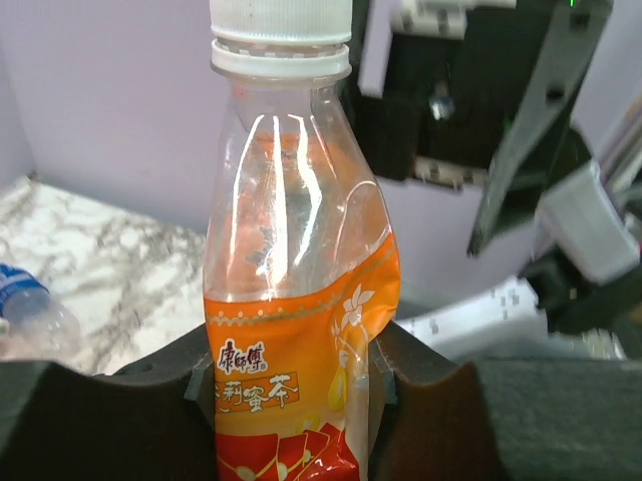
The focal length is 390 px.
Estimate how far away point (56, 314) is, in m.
0.608
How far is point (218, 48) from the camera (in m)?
0.085
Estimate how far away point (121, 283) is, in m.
0.681
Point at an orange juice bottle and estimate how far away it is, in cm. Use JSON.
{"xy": [302, 281], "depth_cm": 8.4}
